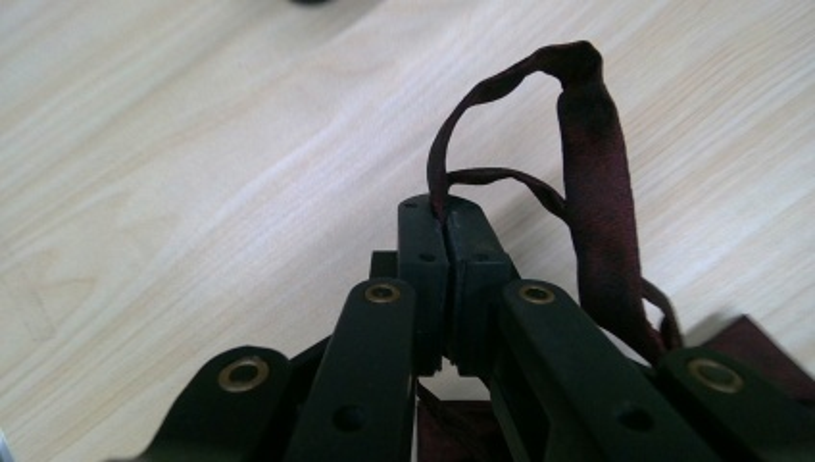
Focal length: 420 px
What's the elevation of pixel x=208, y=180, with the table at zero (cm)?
0.0 centimeters

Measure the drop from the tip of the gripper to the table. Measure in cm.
4.0 centimeters

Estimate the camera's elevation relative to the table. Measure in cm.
15.1 centimeters

